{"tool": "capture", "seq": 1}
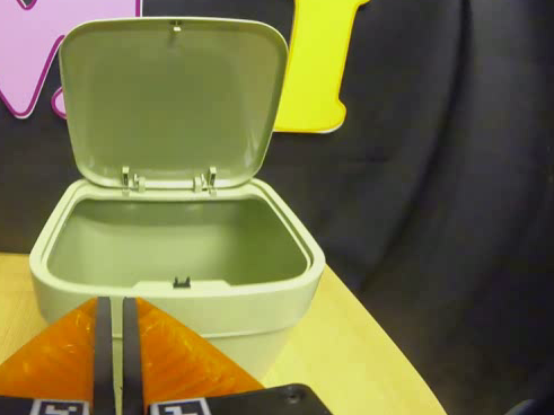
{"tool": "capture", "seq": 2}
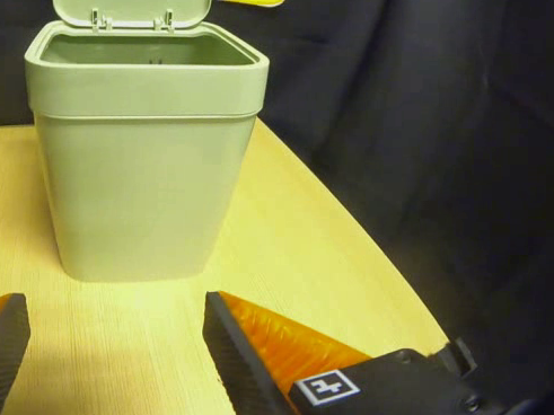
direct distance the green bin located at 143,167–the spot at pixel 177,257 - 14.9cm.
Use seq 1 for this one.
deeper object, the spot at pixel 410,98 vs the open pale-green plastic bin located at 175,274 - The spot at pixel 410,98.
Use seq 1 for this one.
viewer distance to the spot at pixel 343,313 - 59.0cm.
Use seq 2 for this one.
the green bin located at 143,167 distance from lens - 28.5cm.
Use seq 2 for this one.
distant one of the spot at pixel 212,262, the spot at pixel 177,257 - The spot at pixel 212,262.
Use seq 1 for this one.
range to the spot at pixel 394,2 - 50.4cm.
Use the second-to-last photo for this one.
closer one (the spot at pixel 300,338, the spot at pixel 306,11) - The spot at pixel 306,11.
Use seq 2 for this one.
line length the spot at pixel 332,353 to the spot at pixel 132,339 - 30.0cm.
